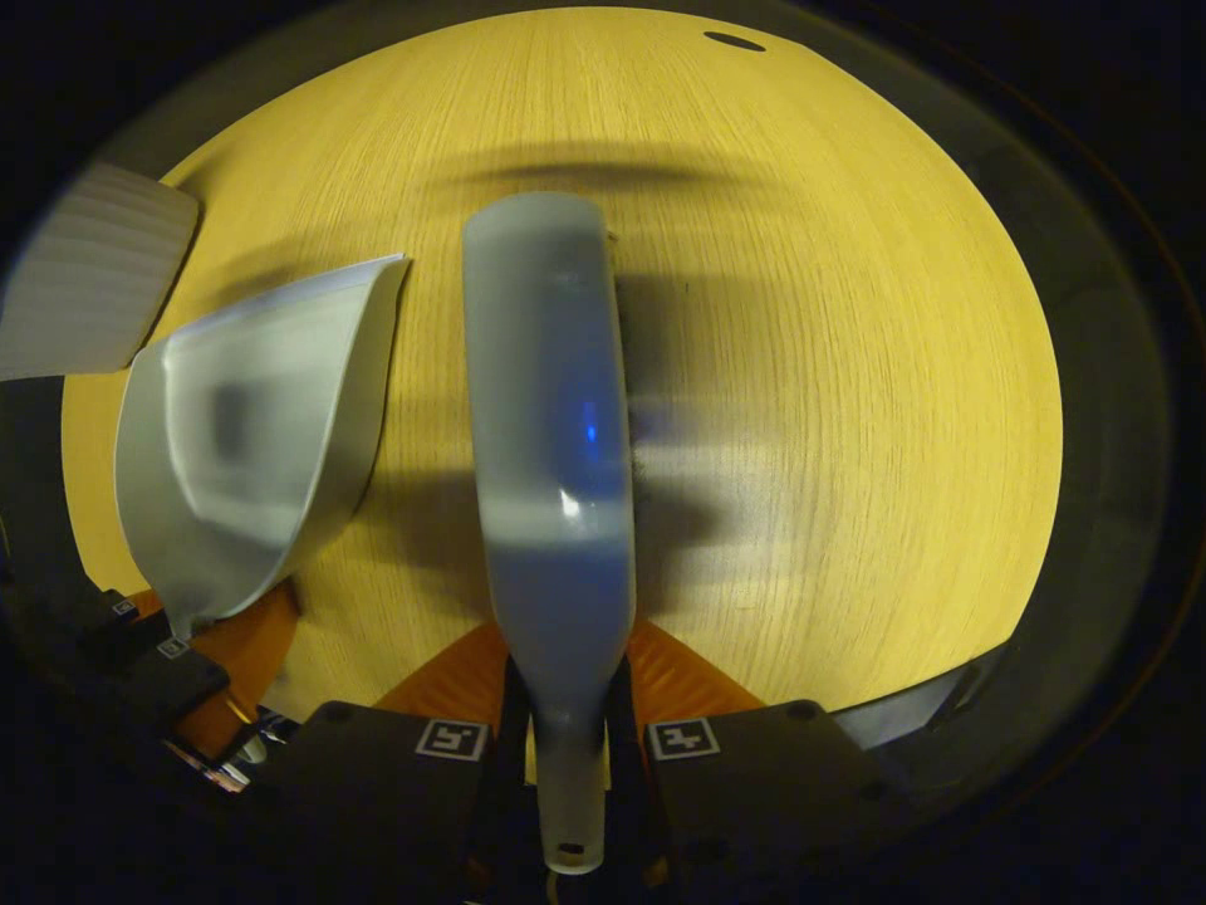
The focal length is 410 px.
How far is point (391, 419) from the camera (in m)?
0.13
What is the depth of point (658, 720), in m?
0.08
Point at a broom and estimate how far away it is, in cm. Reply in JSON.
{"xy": [548, 415], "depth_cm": 7.8}
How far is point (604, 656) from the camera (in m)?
0.09
